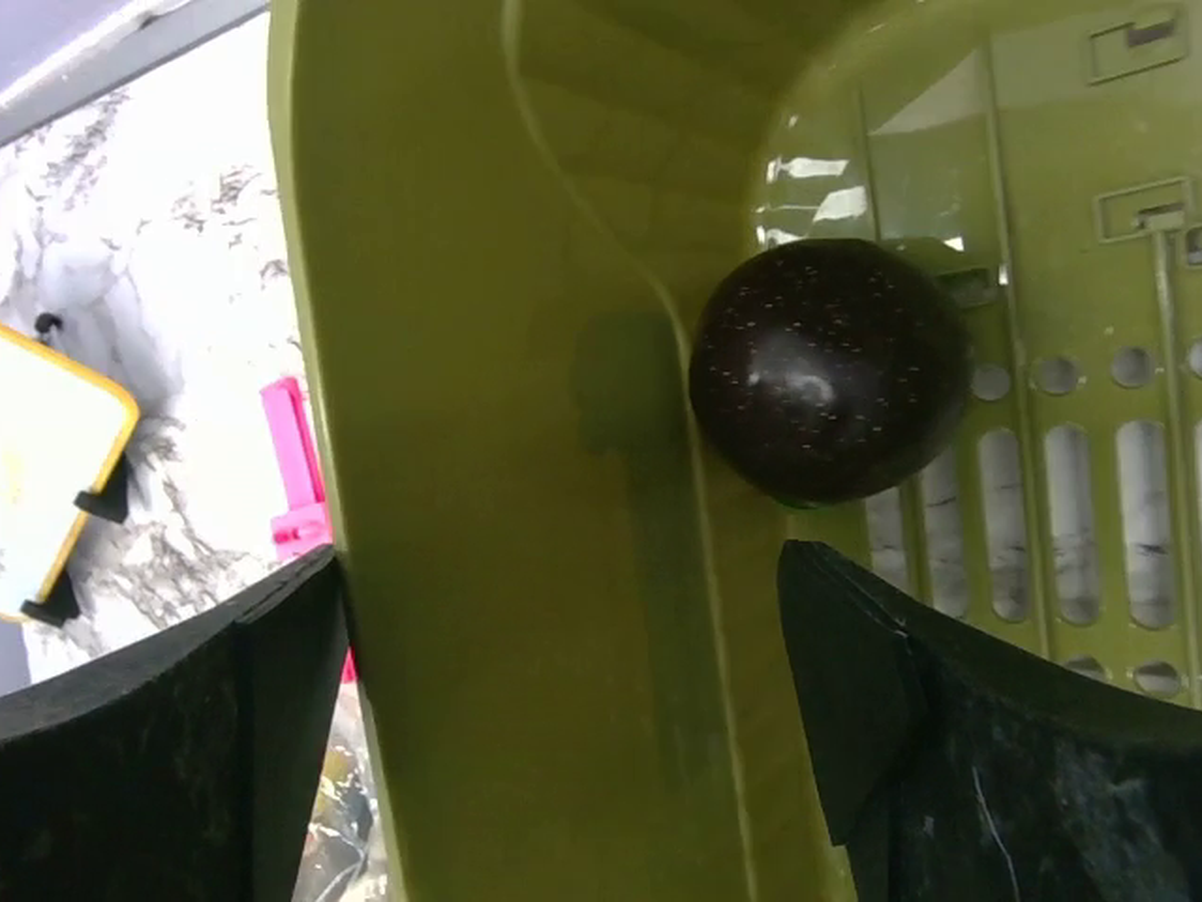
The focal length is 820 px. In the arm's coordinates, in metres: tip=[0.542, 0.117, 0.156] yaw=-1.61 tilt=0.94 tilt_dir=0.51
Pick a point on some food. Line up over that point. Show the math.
Food: pixel (832, 361)
Where the gripper would land: (816, 477)
Error right in the image ≈ 0.027 m
Error up in the image ≈ 0.035 m
Image right, in the arm's axes = (cos(yaw), sin(yaw)) = (cos(-1.61), sin(-1.61)) = (-0.039, -0.999)
Image up, in the arm's axes = (-sin(yaw), cos(yaw)) = (0.999, -0.039)
Move = error right × image right + error up × image up = 0.027 × (-0.039, -0.999) + 0.035 × (0.999, -0.039) = (0.034, -0.028) m
New position = tip + move = (0.542, 0.117) + (0.034, -0.028) = (0.576, 0.089) m
Distance to move = √(0.034² + (-0.028)²) = 0.044 m
Lined up before moving (within 0.02 m)? 0.044 ≥ 0.02, so no
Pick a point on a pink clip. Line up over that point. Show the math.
Pink clip: pixel (301, 521)
Where the gripper would land: (816, 477)
Error right in the image ≈ -0.269 m
Error up in the image ≈ -0.045 m
Image right, in the arm's axes = (cos(yaw), sin(yaw)) = (cos(-1.61), sin(-1.61)) = (-0.039, -0.999)
Image up, in the arm's axes = (-sin(yaw), cos(yaw)) = (0.999, -0.039)
Move = error right × image right + error up × image up = -0.269 × (-0.039, -0.999) + (-0.045) × (0.999, -0.039) = (-0.034, 0.270) m
New position = tip + move = (0.542, 0.117) + (-0.034, 0.270) = (0.508, 0.387) m
Distance to move = √((-0.034)² + 0.270²) = 0.272 m
Lined up before moving (within 0.02 m)? 0.272 ≥ 0.02, so no
